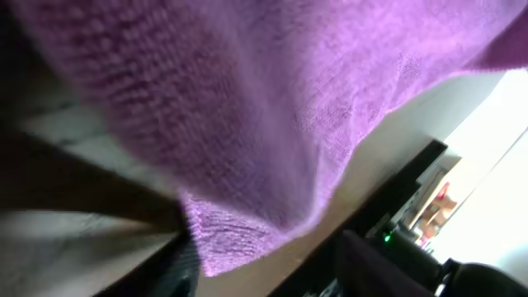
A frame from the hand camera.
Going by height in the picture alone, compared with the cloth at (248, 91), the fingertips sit lower.
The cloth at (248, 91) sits 54 mm from the gripper's fingertips.
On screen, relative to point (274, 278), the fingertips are higher.
